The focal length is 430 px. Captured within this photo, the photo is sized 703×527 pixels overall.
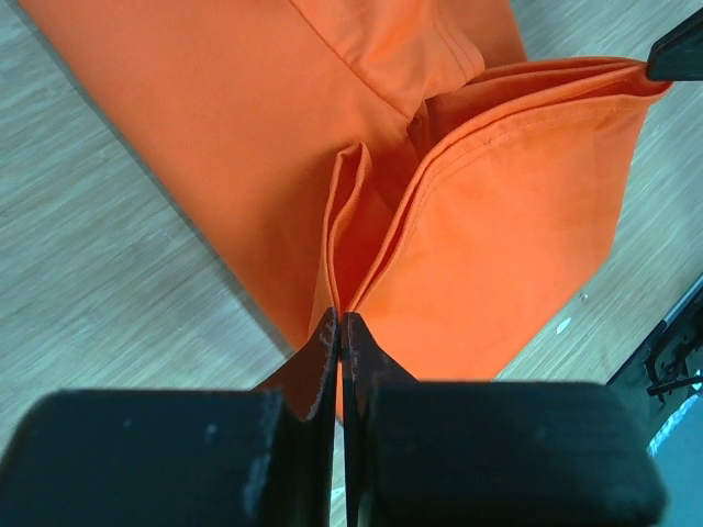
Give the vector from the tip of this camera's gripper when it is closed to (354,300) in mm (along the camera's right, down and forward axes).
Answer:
(4, -5, 19)

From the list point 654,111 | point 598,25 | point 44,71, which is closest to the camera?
point 44,71

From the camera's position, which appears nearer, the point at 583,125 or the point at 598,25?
the point at 583,125

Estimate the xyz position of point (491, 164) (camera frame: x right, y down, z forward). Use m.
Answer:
(0.069, -0.050, 0.212)

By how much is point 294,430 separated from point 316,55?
195 mm

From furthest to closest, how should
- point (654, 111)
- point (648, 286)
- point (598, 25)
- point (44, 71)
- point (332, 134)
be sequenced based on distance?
1. point (648, 286)
2. point (654, 111)
3. point (598, 25)
4. point (332, 134)
5. point (44, 71)

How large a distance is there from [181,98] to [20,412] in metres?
0.15

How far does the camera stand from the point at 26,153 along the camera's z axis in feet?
0.55

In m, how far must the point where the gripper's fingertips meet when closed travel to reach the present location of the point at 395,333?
0.07

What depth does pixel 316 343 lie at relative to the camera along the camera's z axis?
0.359 ft

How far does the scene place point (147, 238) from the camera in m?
0.19

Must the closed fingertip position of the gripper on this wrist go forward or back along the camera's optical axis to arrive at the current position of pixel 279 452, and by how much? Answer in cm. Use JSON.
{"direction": "back", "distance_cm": 11.2}

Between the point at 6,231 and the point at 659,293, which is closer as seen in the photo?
the point at 6,231

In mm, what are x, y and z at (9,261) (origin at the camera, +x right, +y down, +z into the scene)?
(-138, -2, 171)

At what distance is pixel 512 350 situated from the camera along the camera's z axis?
0.27m

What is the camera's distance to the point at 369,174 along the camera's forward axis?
20.8 centimetres

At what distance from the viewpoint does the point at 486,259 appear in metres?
0.23

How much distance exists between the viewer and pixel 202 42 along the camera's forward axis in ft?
0.59

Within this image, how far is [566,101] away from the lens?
0.670 ft

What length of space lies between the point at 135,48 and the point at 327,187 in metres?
0.10

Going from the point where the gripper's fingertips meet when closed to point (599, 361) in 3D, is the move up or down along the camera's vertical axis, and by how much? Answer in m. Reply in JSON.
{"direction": "down", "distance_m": 0.066}

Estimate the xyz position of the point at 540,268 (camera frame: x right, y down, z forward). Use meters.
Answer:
(0.112, 0.001, 0.256)

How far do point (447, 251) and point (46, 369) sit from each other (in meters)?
0.19

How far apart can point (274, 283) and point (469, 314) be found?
0.11 meters

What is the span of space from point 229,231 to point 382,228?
72 millimetres

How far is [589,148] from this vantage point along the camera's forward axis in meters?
0.23

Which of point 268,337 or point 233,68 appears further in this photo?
point 268,337
